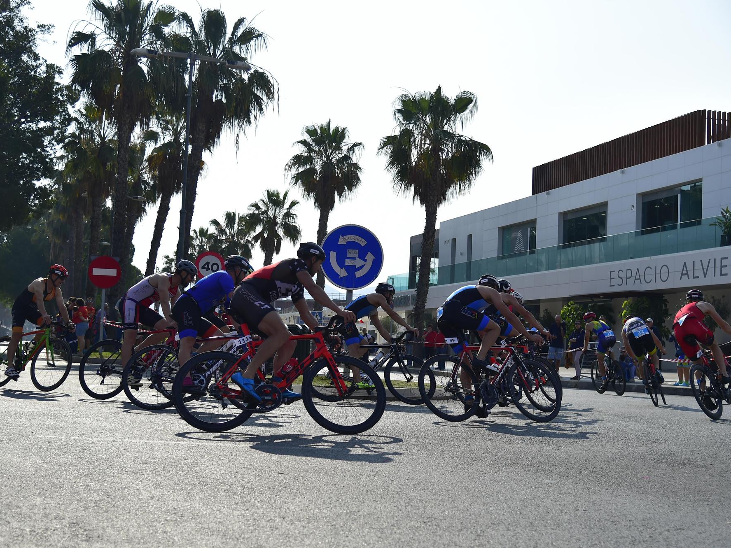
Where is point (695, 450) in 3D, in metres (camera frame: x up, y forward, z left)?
(-1.52, 7.13, -2.85)

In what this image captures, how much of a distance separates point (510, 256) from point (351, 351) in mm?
30277

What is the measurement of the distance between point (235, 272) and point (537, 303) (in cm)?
3385

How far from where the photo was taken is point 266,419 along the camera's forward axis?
28.6 ft

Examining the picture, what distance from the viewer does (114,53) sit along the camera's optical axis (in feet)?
96.4

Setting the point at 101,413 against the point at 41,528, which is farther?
the point at 101,413

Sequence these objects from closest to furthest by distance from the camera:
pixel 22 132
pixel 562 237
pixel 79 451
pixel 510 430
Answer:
pixel 79 451
pixel 510 430
pixel 22 132
pixel 562 237

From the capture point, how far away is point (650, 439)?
25.6ft

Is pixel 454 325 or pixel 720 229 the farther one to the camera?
pixel 720 229

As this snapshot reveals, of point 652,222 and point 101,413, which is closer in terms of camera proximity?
point 101,413

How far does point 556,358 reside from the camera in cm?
2148

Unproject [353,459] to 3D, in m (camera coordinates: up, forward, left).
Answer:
(-1.34, 5.93, 0.08)

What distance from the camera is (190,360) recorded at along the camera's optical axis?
723 centimetres

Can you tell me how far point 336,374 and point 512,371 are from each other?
2.65 meters

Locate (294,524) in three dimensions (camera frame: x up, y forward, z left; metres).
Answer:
(-1.20, 3.92, 0.34)

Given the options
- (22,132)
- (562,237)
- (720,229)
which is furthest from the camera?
(562,237)

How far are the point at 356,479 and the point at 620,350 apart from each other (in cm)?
1377

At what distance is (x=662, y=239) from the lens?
3107 centimetres

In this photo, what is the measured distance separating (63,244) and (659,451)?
67145 mm

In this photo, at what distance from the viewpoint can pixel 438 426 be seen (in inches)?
333

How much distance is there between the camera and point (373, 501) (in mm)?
4513

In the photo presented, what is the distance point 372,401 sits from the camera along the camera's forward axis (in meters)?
7.40

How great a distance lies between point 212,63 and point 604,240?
17.3m
